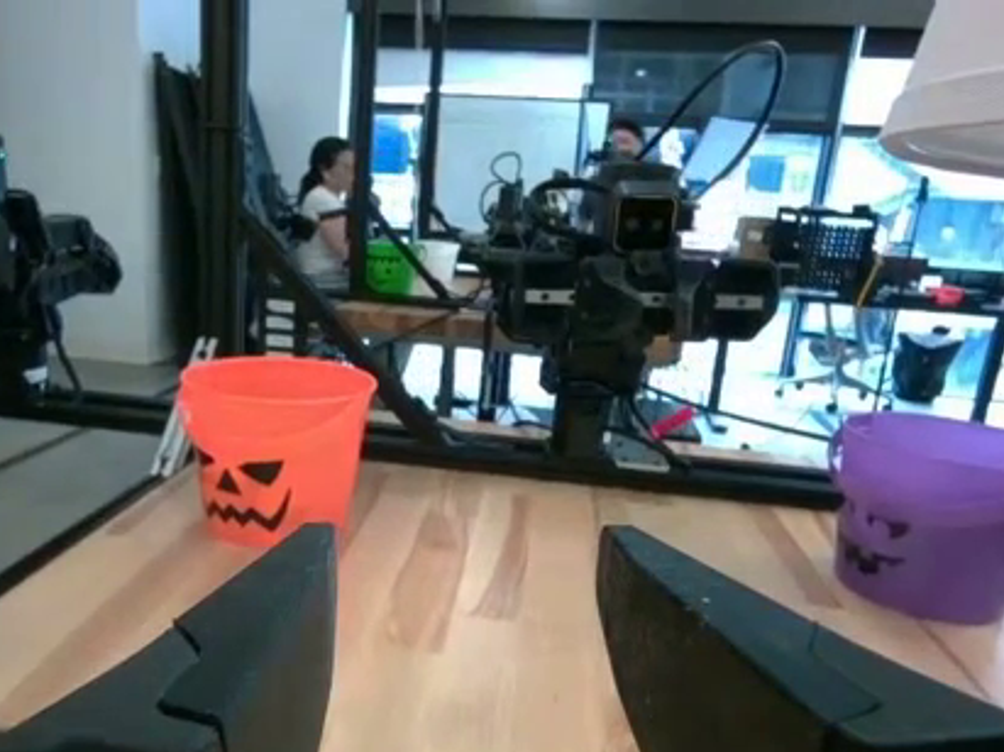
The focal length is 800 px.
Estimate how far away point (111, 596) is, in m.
0.488
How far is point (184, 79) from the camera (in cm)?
366.0
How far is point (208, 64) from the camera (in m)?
0.717
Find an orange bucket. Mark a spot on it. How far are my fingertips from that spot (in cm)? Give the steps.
Where the fingertips would meet: pixel (490, 572), depth ≈ 10.9 cm
Orange bucket: pixel (274, 406), depth ≈ 53.7 cm
Ahead = object depth - fingertip depth = 53.7 - 10.9 = 42.8 cm
Right of the fingertips ≈ -10.3 cm
Down from the fingertips ≈ -3.9 cm
Distance = √(ahead² + right² + down²) = √(42.8² + (-10.3)² + (-3.9)²) = 44.2 cm
